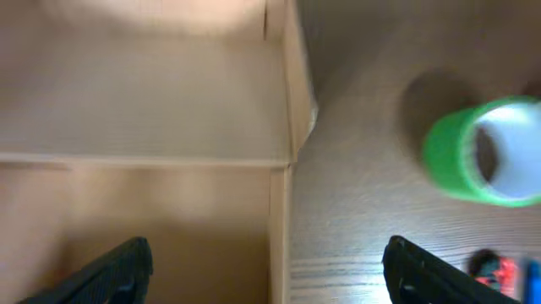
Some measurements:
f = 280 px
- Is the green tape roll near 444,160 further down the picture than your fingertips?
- No.
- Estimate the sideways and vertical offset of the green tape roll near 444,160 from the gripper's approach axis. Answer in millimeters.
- Right: 157 mm; down: 43 mm.
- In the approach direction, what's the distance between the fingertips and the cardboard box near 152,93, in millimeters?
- 118 mm.
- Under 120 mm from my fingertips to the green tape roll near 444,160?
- No.
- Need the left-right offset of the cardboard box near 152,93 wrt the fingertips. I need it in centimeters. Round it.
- Left: 8 cm.
